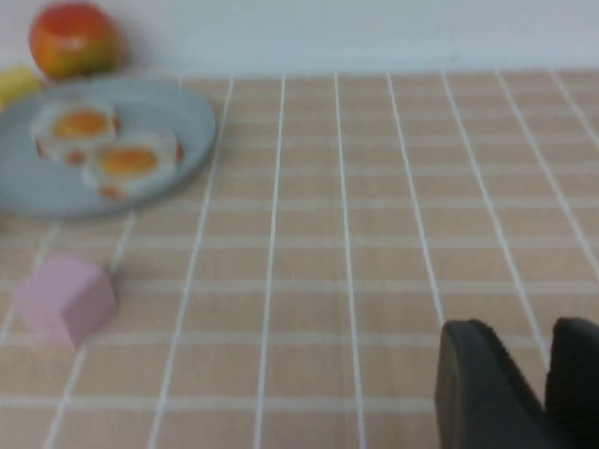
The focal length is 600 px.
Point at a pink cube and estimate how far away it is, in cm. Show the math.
Position in the image: (66, 296)
Edges: (34, 332), (100, 267)
Span in the image = √((100 − 34)² + (332 − 267)²) = 93 px
True span ≈ 4.9 cm
Depth = focal length × true span ÷ span in the image = 600 × 4.9 ÷ 93 = 31.6 cm
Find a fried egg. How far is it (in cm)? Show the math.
Position in the image: (75, 126)
Edges: (32, 132), (117, 132)
Span in the image = 117 − 32 = 85 px
True span ≈ 6.8 cm
Depth = focal length × true span ÷ span in the image = 600 × 6.8 ÷ 85 = 48.0 cm
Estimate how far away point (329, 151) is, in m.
0.467
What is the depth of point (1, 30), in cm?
58.5
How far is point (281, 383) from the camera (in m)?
0.303
